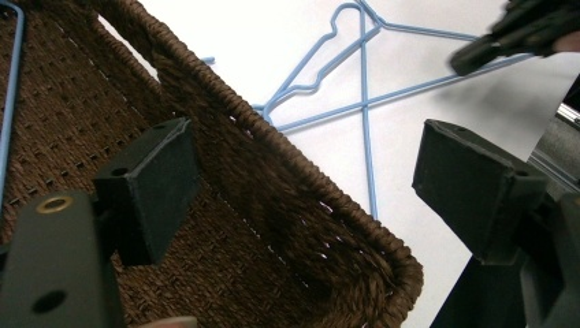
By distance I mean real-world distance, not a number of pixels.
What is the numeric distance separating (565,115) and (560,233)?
62.57 inches

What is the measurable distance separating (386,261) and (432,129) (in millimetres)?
46

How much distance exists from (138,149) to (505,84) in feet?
1.36

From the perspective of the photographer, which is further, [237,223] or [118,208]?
[237,223]

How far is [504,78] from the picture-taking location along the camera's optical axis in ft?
1.17

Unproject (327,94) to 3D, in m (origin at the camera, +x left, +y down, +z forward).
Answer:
(-0.038, -0.067, 0.291)

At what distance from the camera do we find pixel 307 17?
0.35 meters

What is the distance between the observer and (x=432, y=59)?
35.1 centimetres

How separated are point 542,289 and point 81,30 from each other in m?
0.29

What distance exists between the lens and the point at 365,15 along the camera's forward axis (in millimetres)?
370

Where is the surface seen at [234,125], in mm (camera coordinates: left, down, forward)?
(23, -16, 124)

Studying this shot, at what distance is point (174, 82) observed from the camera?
0.470 feet

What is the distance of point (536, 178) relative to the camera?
0.07 m

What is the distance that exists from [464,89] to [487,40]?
2.49 inches

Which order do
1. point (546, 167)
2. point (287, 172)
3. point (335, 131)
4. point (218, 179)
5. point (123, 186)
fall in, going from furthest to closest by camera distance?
point (546, 167), point (335, 131), point (218, 179), point (287, 172), point (123, 186)

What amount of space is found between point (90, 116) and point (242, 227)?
0.479ft

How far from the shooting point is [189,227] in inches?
7.90

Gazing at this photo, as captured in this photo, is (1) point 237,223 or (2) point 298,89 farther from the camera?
(2) point 298,89

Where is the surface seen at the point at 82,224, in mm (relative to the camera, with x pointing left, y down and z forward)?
(43, 13, 62)

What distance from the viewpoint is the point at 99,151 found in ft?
0.70

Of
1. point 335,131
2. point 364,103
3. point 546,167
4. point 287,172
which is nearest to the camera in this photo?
point 287,172

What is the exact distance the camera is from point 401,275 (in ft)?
0.31

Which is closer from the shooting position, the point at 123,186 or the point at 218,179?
the point at 123,186
